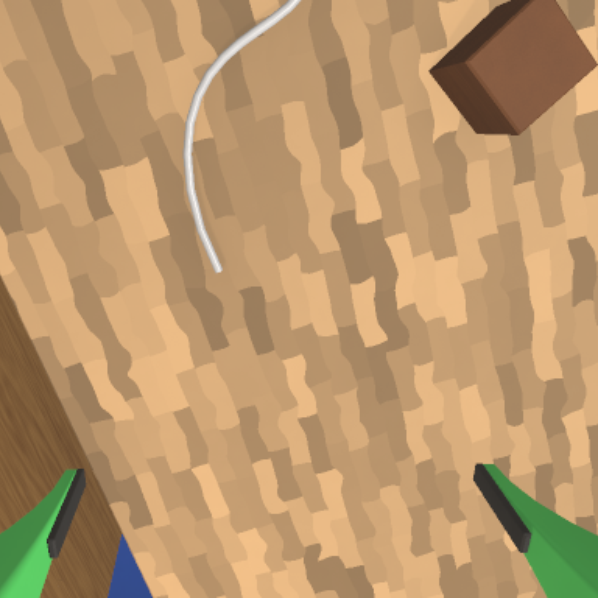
> how much do we translate the arm in the plane perpendicular to the gripper's axis to target the cube at (513, 66)
Shift 15.4 centimeters right and 10.9 centimeters up.
> Is the surface at (28, 298) to your left, gripper-wise?
Yes.
> What three-part shift, in the hand's frame, reaches the surface at (335, 130)?
Move the gripper 6.1 centimeters right, 7.1 centimeters up and 28.3 centimeters forward.
> Align with the surface at (555, 13): left or right?
For the surface at (555, 13), it's right.
> How much farther forward along the gripper's pointing direction is the cube at (513, 66) than the fingertips?
Around 23.0 centimeters to go.
